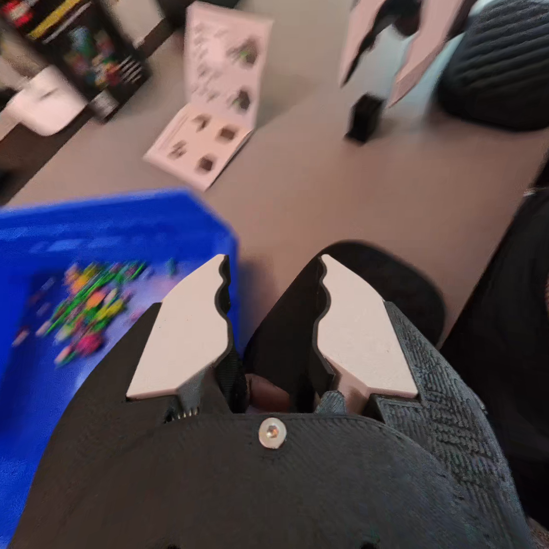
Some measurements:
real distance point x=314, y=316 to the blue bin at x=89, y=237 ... 22 centimeters
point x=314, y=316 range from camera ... 21 centimeters
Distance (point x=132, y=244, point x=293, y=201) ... 17 centimeters
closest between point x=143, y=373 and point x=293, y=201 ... point x=143, y=373
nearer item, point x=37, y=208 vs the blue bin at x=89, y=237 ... point x=37, y=208
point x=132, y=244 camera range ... 23 centimeters
